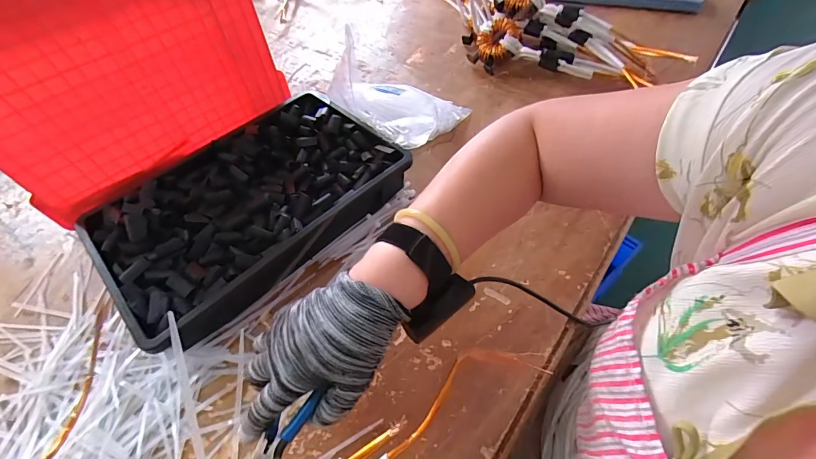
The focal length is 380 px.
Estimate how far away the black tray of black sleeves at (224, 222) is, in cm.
52.0
